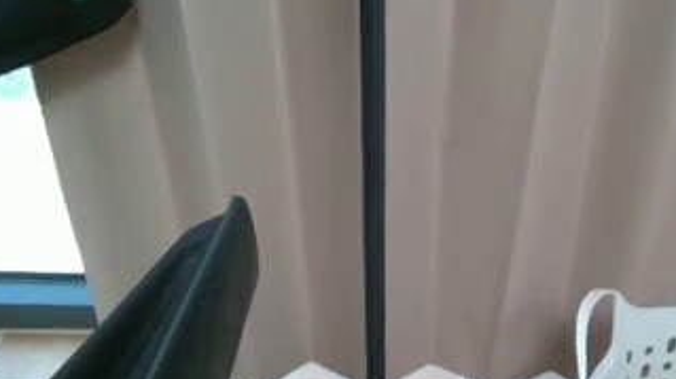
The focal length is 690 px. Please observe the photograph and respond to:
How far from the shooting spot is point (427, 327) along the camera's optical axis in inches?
42.49

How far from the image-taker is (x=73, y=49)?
905mm

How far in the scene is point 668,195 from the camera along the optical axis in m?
0.890

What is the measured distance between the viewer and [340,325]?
1.062 metres

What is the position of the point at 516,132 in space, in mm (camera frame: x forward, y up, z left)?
(886, 76, -236)

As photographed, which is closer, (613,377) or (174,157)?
(613,377)

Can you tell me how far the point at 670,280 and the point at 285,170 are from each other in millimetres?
593

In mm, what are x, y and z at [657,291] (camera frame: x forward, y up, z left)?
(960, -151, -484)

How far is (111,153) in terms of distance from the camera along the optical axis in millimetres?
965

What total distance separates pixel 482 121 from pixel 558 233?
0.667ft

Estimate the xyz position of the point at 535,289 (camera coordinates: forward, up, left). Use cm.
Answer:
(99.0, -14.9, -29.8)

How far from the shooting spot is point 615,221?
926mm

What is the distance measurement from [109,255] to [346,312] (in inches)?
13.46

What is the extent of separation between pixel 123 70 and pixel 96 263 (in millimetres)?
267

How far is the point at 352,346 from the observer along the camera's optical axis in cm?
106.1

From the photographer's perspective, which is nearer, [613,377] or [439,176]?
[613,377]

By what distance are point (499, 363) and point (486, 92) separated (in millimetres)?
425

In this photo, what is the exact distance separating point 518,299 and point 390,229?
219 mm

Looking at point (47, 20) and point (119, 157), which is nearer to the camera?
point (47, 20)

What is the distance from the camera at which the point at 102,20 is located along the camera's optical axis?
0.805 m

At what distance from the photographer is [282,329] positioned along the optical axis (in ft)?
3.555
